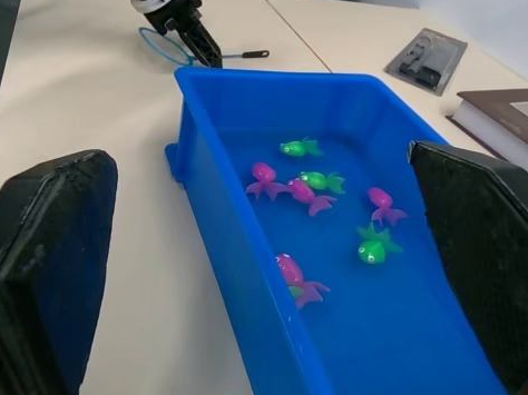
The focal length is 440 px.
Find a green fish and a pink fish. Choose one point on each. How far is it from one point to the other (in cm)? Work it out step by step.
Green fish: pixel (302, 147), depth ≈ 38.9 cm
Pink fish: pixel (379, 197), depth ≈ 35.1 cm
Offset across the image ≈ 6.9 cm
Depth offset = 38.9 - 35.1 = 3.8 cm
Distance = √(offset across the image² + depth offset²) = √(6.9² + 3.8²) = 7.9 cm
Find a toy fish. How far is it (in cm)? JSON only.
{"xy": [304, 292], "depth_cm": 27.4}
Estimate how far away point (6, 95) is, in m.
0.392
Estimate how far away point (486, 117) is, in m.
0.498
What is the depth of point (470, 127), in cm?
51.7
